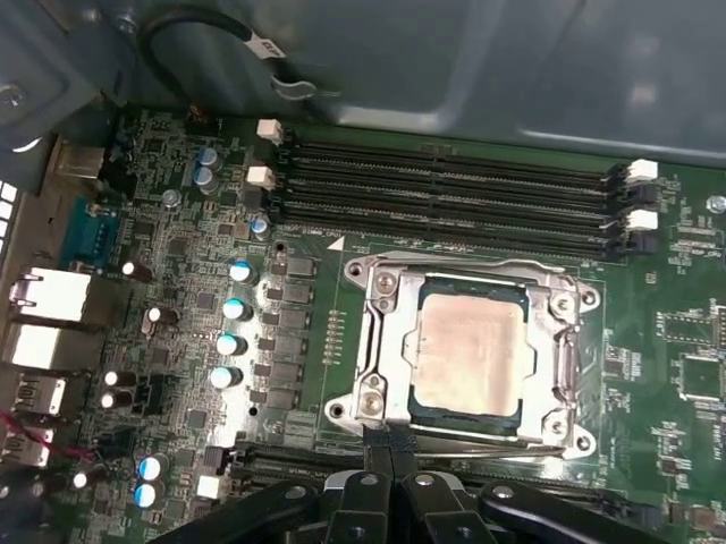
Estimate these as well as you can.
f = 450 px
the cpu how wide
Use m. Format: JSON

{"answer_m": 0.040}

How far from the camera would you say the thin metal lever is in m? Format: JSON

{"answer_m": 0.168}

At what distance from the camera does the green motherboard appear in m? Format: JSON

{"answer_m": 0.178}

